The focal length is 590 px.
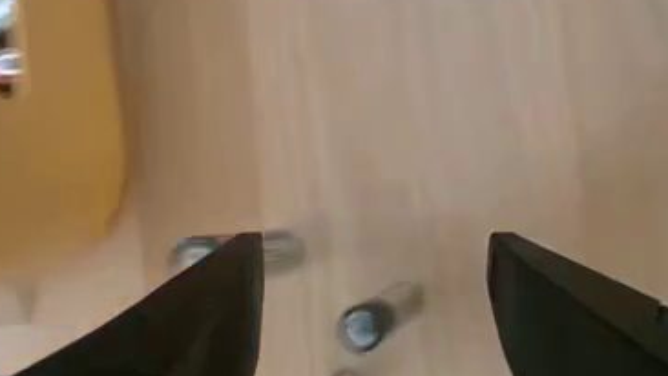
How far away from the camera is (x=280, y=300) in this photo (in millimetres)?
183

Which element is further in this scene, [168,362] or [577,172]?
[577,172]

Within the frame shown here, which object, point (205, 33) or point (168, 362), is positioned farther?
point (205, 33)

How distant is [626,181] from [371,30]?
0.083 metres

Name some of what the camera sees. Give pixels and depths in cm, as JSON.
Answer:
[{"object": "loose batteries", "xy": [360, 322], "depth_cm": 14.7}]

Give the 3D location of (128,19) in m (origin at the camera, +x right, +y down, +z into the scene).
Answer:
(-0.073, -0.060, 0.207)

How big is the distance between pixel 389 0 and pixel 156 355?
5.54 inches

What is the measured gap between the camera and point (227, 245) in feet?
0.328

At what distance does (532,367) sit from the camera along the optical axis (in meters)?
0.091

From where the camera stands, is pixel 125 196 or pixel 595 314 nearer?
pixel 595 314

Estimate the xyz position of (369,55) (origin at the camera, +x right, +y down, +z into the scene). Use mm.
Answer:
(11, -40, 178)

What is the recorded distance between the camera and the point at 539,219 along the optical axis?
161 millimetres

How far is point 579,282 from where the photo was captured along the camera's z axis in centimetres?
8.6

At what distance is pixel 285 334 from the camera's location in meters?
0.182

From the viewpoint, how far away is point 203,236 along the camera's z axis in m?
0.190

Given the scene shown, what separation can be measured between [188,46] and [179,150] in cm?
3.6

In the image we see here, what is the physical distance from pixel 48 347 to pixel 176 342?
0.561 feet

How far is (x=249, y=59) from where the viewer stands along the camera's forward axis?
19.1 centimetres
